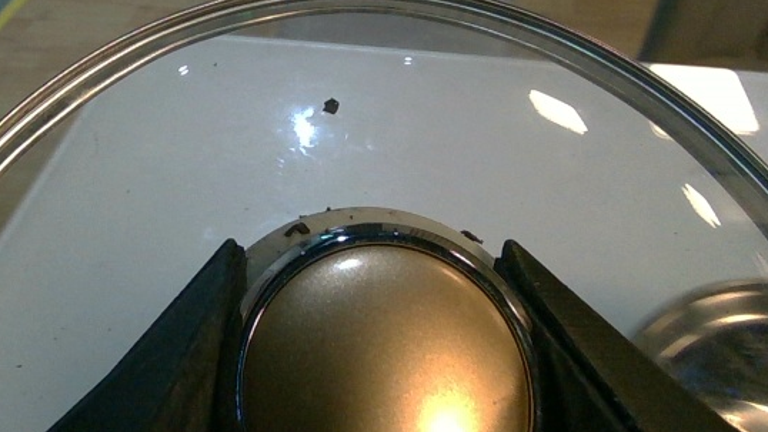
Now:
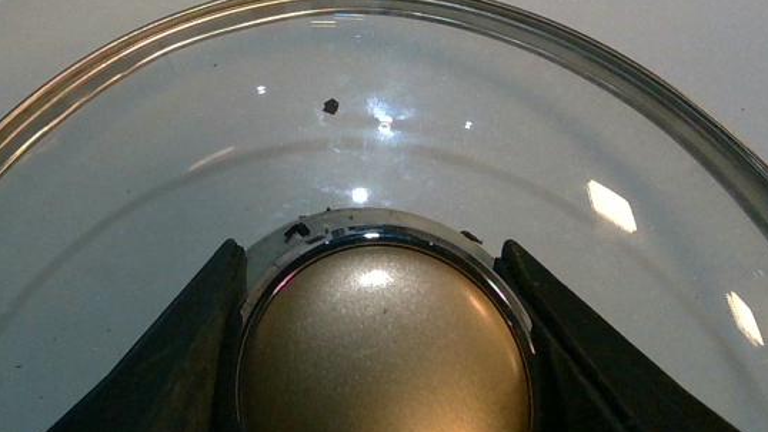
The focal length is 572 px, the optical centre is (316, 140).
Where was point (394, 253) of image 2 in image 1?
moved
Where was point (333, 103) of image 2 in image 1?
moved
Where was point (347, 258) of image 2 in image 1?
moved
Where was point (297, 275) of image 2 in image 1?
moved
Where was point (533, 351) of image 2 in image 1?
on the gripper
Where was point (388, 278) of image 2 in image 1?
moved
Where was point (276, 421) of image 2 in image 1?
on the gripper
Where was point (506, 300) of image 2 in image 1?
on the gripper
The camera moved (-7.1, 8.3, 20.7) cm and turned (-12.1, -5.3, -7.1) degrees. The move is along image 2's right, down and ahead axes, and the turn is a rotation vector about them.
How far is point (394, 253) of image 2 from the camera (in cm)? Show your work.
Match in image 1: it moved, so can't triangulate
Estimated depth ≈ 8.2 cm
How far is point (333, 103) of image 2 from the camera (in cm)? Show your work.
Match in image 1: it moved, so can't triangulate
Estimated depth ≈ 19.0 cm
